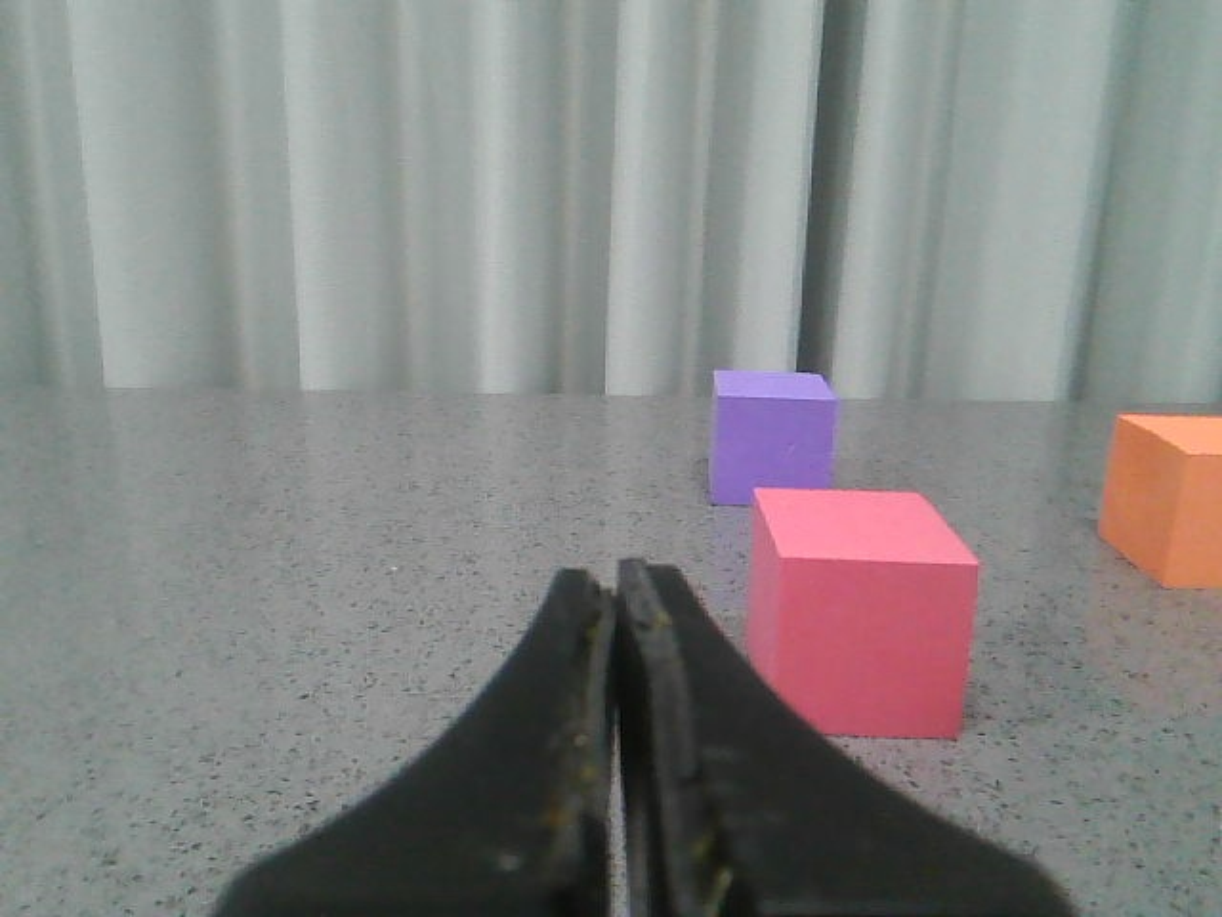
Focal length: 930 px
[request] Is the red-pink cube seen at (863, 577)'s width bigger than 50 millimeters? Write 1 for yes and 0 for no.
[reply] 1
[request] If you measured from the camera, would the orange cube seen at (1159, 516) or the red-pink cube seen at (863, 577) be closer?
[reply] The red-pink cube.
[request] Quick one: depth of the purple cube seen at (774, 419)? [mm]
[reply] 478 millimeters.
